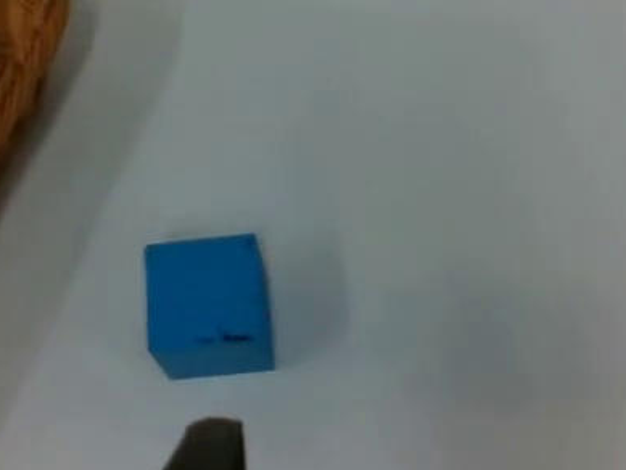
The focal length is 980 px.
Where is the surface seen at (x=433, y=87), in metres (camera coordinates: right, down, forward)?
(0.063, -0.077, 0.509)

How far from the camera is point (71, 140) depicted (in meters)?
0.51

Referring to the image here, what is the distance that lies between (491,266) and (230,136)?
0.15 m

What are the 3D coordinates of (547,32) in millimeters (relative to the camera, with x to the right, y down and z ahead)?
(123, -106, 520)

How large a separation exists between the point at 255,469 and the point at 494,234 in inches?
6.21

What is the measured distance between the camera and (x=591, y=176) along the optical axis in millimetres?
482

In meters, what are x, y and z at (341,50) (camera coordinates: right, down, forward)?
(0.015, -0.098, 0.522)

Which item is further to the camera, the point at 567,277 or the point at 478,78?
the point at 478,78

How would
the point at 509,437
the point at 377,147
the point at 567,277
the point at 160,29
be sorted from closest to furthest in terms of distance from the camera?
the point at 509,437
the point at 567,277
the point at 377,147
the point at 160,29

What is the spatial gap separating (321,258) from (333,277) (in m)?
0.01

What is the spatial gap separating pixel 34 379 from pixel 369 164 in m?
0.19

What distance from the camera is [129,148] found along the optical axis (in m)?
0.50

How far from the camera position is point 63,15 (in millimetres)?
467

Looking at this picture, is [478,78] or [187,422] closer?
[187,422]

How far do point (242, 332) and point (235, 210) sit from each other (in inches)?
3.75

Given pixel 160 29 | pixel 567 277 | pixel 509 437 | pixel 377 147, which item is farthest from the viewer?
pixel 160 29

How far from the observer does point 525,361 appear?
44.5cm

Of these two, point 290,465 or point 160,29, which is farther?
point 160,29

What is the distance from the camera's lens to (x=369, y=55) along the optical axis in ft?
1.71

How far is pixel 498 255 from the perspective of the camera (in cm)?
46.8

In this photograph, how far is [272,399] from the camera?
44.4cm

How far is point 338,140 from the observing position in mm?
499

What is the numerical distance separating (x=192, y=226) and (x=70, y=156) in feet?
0.26
